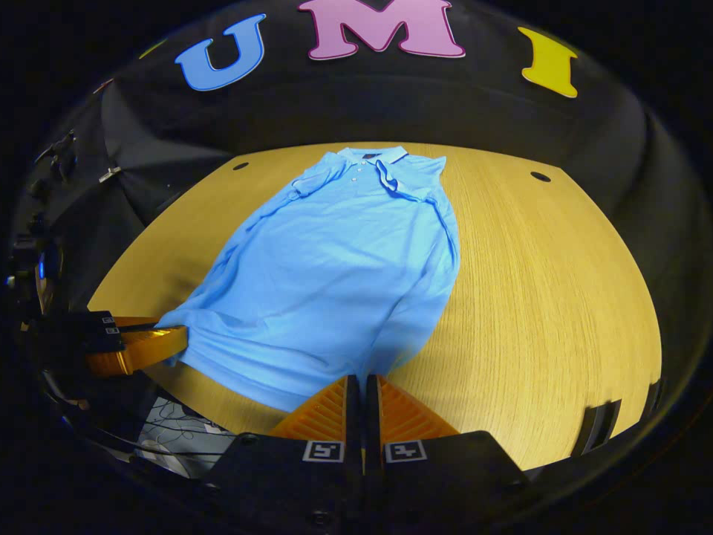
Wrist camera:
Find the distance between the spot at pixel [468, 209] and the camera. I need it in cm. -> approx. 33.5 centimeters
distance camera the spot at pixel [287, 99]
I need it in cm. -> approx. 47.1 centimeters
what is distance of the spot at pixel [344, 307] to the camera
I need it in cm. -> approx. 22.8 centimeters
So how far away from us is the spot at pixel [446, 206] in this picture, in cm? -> approx. 33.0 centimeters
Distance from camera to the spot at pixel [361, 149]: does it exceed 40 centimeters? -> yes
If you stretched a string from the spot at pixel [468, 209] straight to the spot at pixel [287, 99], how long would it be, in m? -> approx. 0.567 meters
